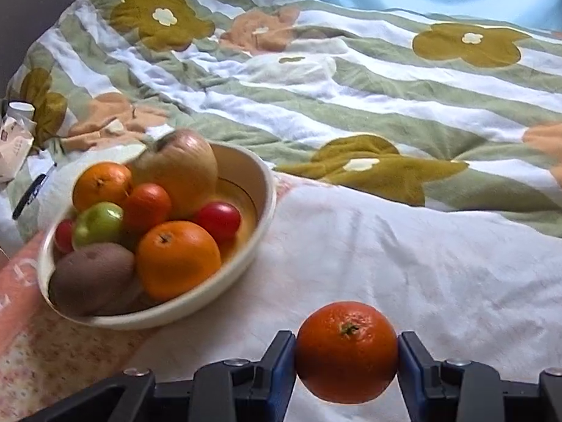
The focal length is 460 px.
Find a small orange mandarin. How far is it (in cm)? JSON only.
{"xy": [347, 352], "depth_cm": 12.5}
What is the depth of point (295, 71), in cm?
96.8
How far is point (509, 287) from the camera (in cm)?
28.1
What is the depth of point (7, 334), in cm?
29.2
